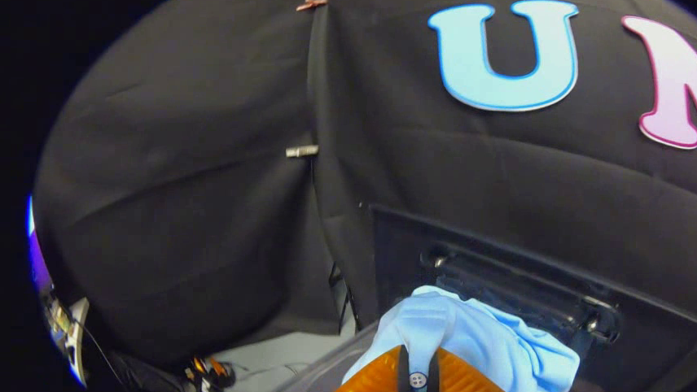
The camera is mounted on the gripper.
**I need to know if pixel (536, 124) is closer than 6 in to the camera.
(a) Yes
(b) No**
b

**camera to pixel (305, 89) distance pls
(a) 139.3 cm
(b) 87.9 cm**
b

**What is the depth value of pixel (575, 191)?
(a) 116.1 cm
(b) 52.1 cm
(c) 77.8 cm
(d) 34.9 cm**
d

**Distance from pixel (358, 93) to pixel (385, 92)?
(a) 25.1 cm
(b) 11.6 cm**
b

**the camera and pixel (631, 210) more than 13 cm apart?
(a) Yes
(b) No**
a

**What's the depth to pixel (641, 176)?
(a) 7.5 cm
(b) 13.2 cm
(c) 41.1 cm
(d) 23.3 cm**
d

